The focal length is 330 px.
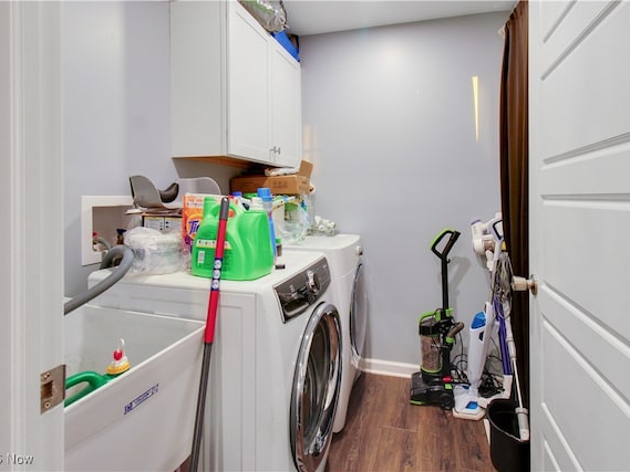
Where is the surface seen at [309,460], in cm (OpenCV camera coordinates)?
(-2, 81, 120)

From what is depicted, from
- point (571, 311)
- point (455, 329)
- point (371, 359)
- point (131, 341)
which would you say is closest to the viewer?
point (571, 311)

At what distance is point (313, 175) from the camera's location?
2.62 m

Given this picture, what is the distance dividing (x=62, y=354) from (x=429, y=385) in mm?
2178

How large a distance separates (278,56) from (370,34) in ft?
2.43

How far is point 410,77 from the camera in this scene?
2.36 metres

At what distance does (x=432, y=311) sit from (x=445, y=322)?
0.23m

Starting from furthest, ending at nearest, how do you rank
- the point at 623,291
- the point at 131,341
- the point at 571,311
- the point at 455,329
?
1. the point at 455,329
2. the point at 131,341
3. the point at 571,311
4. the point at 623,291

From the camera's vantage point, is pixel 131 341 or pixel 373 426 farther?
pixel 373 426

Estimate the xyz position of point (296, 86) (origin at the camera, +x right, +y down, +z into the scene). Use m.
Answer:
(-0.14, -1.13, 2.51)

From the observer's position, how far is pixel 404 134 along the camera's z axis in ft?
7.87

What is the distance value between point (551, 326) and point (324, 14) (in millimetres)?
2297

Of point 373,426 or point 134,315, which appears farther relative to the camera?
point 373,426

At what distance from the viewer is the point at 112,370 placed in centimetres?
77

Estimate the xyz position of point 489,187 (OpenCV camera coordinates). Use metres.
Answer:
(1.21, -0.34, 2.25)

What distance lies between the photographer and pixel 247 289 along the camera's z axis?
3.32 ft

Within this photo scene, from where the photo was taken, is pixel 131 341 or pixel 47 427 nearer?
pixel 47 427

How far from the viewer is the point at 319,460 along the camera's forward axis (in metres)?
1.30

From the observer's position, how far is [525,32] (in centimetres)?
164

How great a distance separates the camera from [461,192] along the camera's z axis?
2311 mm

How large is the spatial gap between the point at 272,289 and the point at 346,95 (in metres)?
1.96

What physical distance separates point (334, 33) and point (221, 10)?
1088 millimetres

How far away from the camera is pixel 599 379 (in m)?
0.74
